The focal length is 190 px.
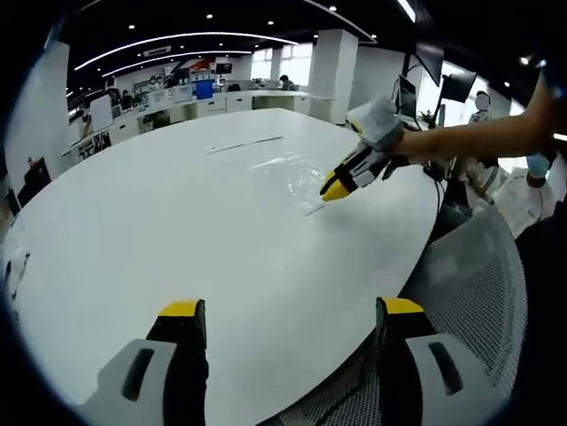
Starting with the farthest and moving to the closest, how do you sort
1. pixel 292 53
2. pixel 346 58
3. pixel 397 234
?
pixel 292 53, pixel 346 58, pixel 397 234

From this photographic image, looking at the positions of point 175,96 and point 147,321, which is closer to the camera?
point 147,321

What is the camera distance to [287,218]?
326mm

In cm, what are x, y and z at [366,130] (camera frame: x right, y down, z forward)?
(11.6, -12.4, 24.5)

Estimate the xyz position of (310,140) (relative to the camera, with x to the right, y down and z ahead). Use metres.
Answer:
(0.083, -0.279, 0.677)

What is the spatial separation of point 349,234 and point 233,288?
20.5 cm

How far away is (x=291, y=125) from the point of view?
848mm

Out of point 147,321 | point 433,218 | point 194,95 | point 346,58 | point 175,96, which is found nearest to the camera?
point 147,321

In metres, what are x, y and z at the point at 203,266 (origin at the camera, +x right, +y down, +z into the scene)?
(-0.118, 0.073, 0.233)

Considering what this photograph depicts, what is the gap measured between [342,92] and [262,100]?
1.856m

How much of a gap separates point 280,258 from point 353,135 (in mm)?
825

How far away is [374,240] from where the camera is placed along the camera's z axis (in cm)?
30.4

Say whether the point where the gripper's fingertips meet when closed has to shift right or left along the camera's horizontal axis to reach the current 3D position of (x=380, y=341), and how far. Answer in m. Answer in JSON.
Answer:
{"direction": "right", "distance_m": 0.046}

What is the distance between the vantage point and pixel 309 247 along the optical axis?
0.281 metres

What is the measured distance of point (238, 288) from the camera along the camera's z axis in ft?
0.710

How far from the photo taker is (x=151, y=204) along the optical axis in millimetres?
317

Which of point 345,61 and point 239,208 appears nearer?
point 239,208

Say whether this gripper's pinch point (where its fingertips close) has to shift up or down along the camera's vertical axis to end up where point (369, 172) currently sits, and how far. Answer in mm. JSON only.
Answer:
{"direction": "up", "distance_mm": 115}

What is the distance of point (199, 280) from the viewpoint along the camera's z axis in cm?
21.6

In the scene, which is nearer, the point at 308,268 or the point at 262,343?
the point at 262,343

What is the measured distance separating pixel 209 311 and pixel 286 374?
0.115 meters

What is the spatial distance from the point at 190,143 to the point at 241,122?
0.330 meters

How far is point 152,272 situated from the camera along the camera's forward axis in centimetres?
20.8

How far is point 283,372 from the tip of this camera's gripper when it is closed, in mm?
114

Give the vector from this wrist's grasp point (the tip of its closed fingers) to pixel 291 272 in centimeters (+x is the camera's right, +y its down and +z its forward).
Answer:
(0.7, 2.8, 12.1)

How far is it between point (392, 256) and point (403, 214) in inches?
5.93

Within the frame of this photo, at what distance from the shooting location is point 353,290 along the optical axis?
0.227 metres
